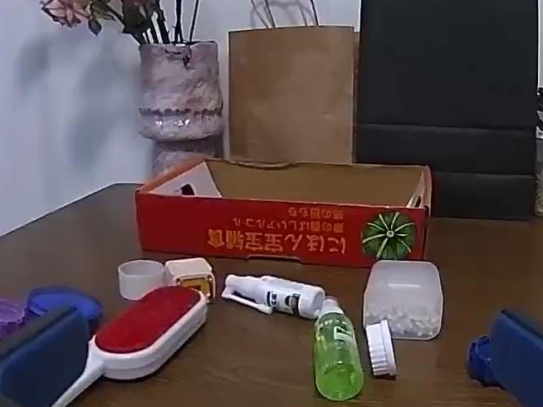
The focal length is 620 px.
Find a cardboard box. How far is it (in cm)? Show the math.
Location: (315, 213)
Opposite edges: (136, 208), (428, 217)
Size in the image = √((428 - 136)² + (217 - 208)²) = 292 px
Actual size ≈ 32.3 cm
Distance = focal length × actual size / size in the image = 620 × 32.3 / 292 = 68.6 cm
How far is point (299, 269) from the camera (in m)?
0.646
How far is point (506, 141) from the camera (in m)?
0.811
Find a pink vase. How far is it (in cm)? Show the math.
Location: (181, 108)
Opposite edges: (139, 109), (222, 106)
Size in the image = √((222 - 139)² + (109 - 106)²) = 83 px
Actual size ≈ 12.8 cm
Distance = focal length × actual size / size in the image = 620 × 12.8 / 83 = 95.6 cm
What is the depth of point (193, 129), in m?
0.915
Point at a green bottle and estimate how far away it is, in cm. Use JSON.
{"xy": [338, 374], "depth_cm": 39.4}
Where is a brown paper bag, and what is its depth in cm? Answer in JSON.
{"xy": [291, 78], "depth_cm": 91.8}
